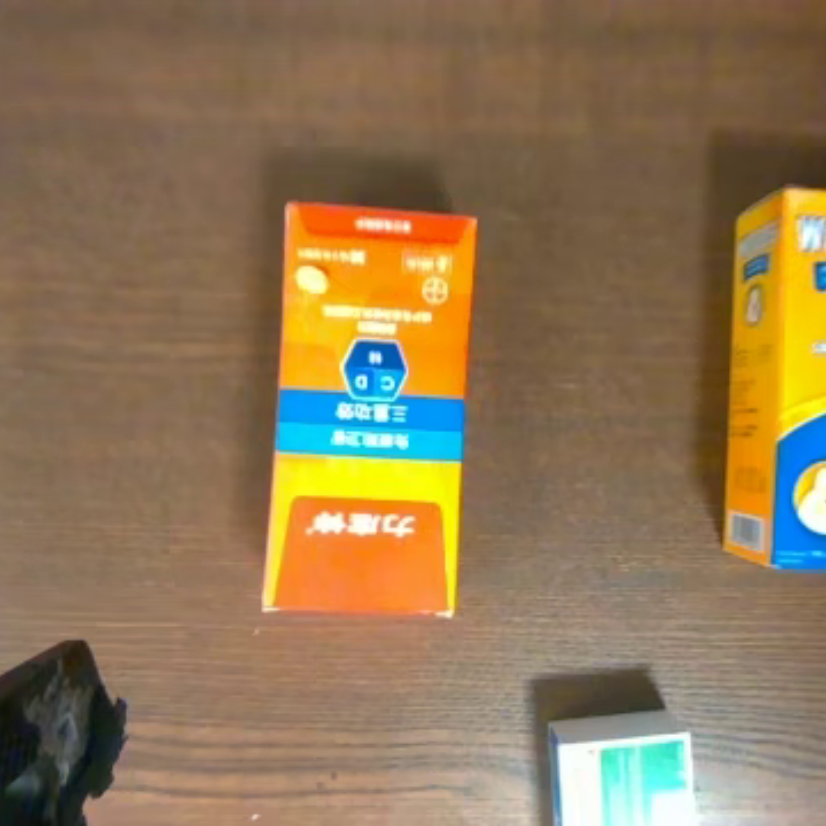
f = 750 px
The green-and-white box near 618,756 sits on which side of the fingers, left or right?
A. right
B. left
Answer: A
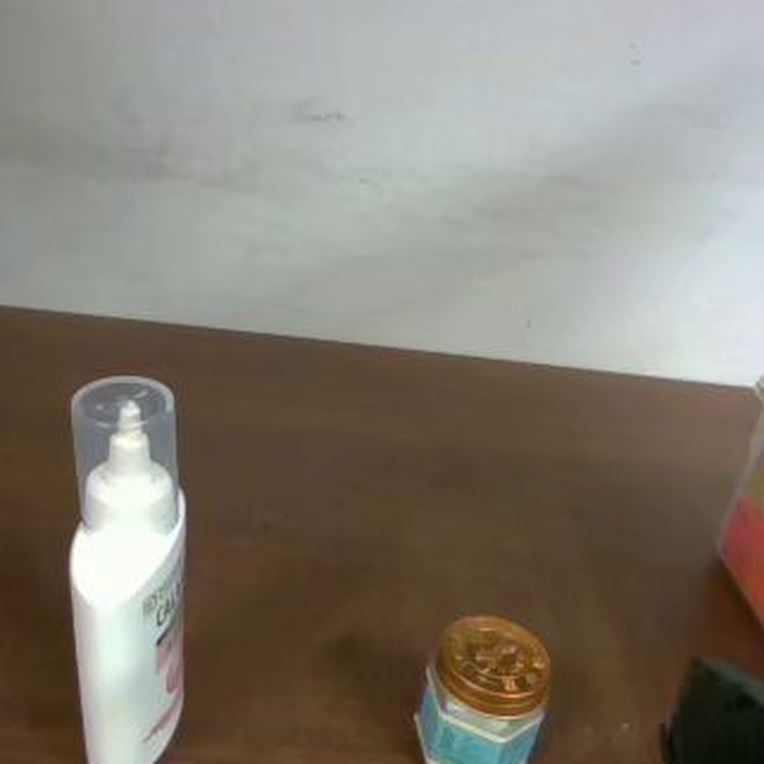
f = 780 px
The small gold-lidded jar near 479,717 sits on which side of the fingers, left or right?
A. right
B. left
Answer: A
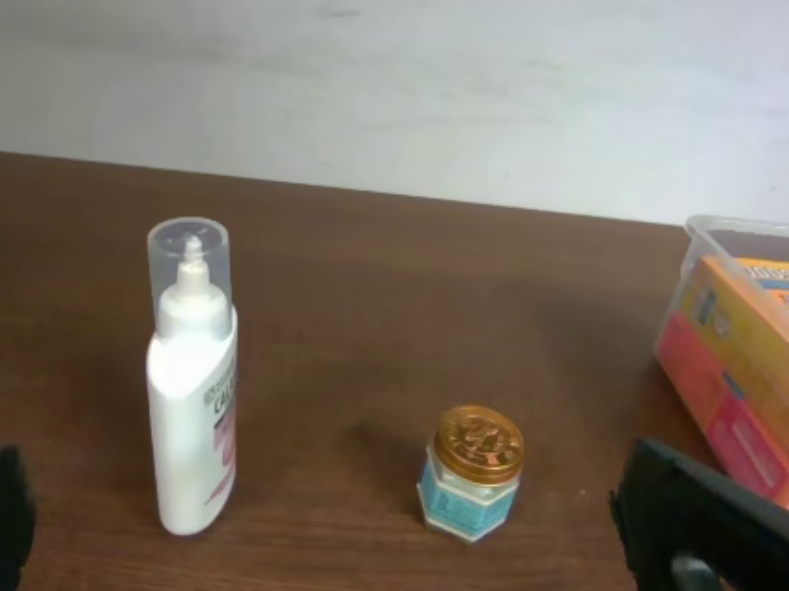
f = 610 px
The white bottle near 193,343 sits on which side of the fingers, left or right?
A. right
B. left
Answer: B
